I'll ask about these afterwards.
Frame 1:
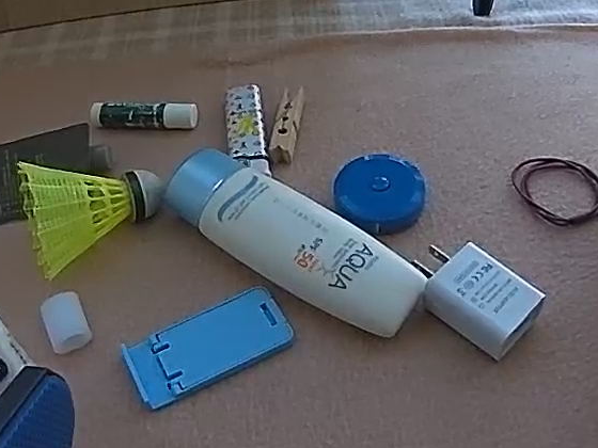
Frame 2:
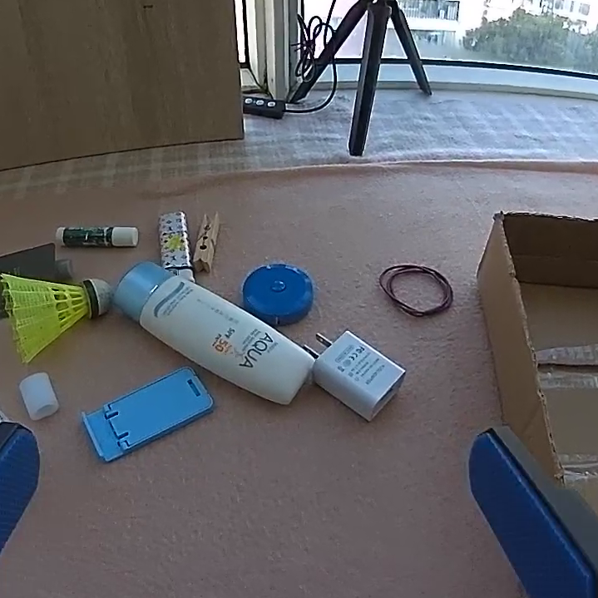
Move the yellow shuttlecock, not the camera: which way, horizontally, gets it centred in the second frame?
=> Right
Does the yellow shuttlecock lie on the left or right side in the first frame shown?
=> Left
